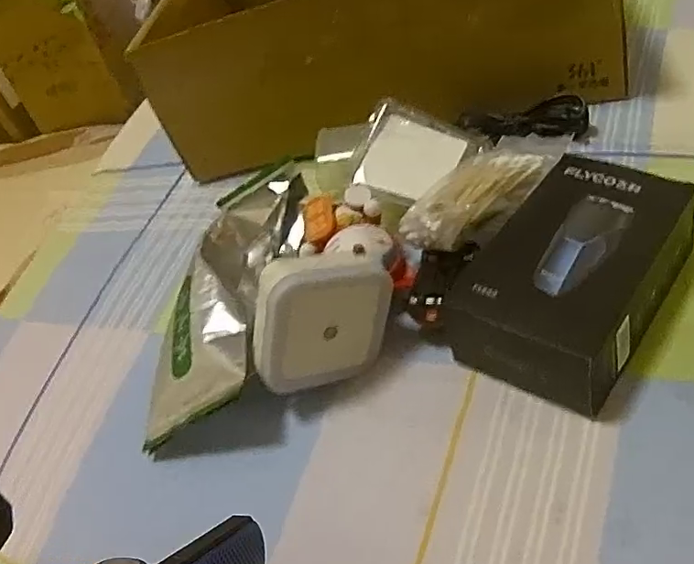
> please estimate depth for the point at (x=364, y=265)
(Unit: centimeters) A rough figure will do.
It's roughly 32cm from the lens.
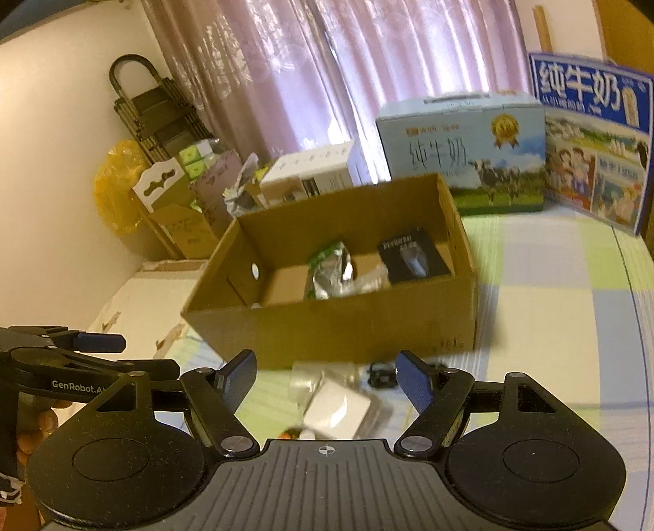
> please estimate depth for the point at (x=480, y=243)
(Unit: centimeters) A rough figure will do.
It's roughly 44cm from the lens.
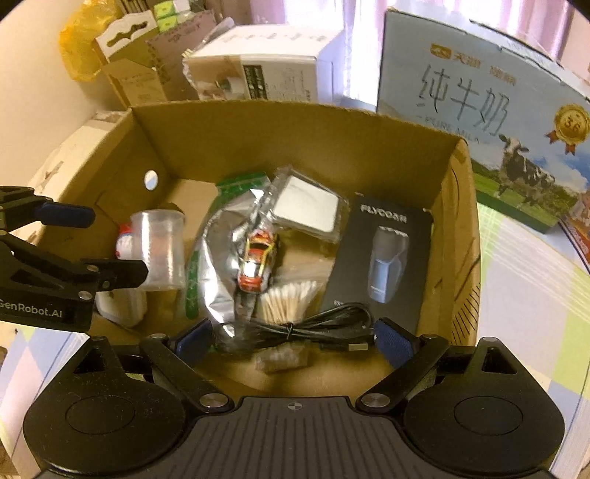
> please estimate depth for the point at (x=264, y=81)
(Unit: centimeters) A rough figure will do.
It's roughly 28cm from the lens.
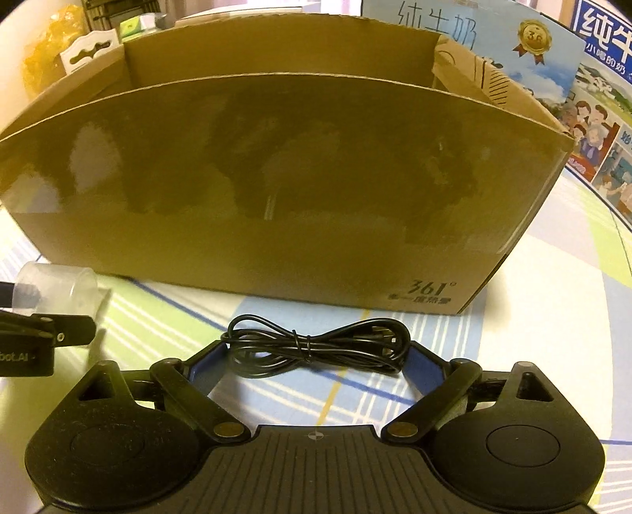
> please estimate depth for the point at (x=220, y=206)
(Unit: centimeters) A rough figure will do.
It's roughly 11cm from the lens.
